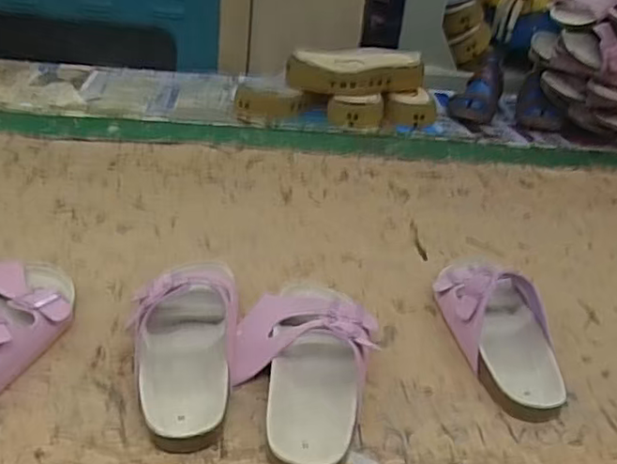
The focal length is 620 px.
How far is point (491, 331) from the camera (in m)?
0.589
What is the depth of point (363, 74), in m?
1.226
